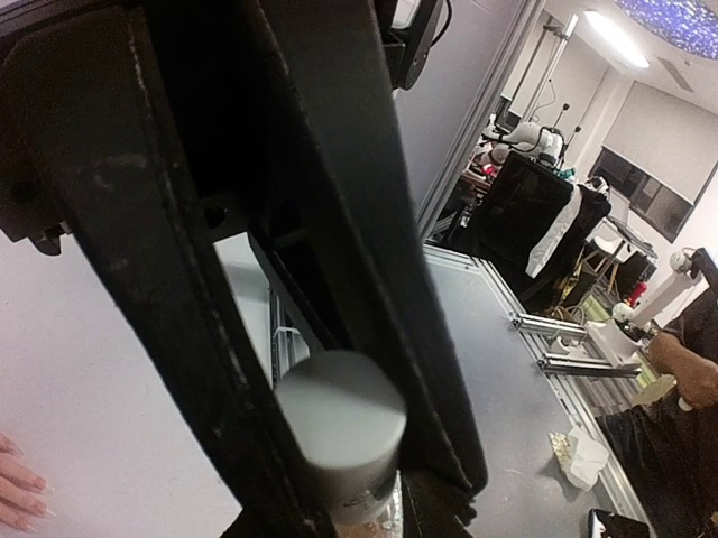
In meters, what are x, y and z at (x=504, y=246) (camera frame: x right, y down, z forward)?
(0.680, -0.070, 1.582)

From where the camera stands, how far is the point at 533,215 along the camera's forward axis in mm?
1458

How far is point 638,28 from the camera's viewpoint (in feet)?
9.271

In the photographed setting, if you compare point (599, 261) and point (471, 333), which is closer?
point (471, 333)

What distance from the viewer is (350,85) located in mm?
47

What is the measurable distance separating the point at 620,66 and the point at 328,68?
5.925 m

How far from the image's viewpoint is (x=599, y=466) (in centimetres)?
45.7

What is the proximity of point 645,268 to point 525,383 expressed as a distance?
4210 mm

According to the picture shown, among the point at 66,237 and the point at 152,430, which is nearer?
the point at 152,430

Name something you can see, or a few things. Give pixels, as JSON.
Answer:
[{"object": "small clear bottle", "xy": [370, 513]}]

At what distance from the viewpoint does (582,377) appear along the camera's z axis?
0.703 m

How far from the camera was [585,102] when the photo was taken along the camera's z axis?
4100mm

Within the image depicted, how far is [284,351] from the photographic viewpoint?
1.592ft

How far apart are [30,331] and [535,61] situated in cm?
329.9

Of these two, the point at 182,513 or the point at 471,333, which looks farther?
the point at 471,333

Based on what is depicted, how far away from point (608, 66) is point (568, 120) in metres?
1.022

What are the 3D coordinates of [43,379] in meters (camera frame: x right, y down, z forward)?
(-0.336, 0.129, 0.313)

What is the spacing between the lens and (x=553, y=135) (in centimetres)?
176.9
